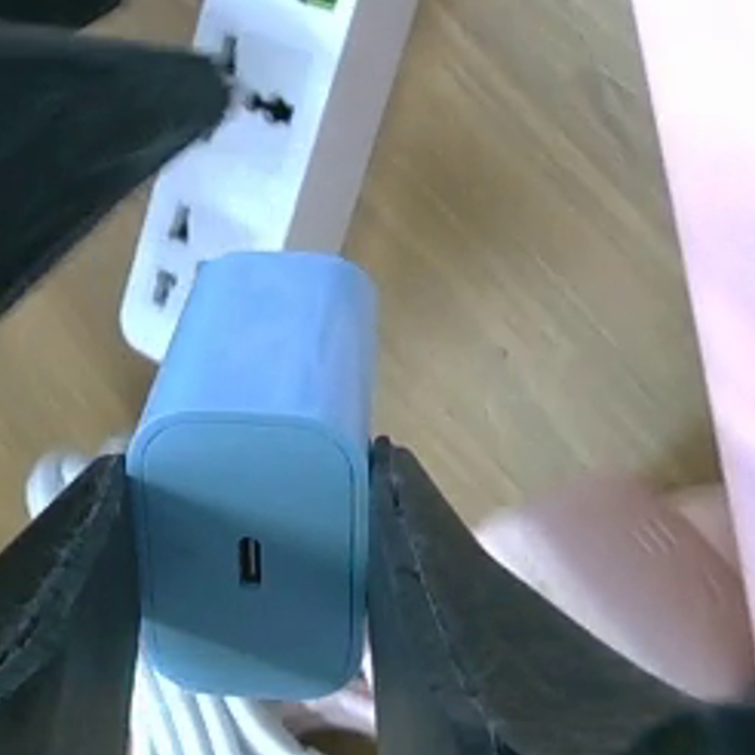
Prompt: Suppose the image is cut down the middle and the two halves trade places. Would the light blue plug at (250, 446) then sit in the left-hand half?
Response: no

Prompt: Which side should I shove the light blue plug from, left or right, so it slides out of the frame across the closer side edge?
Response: right

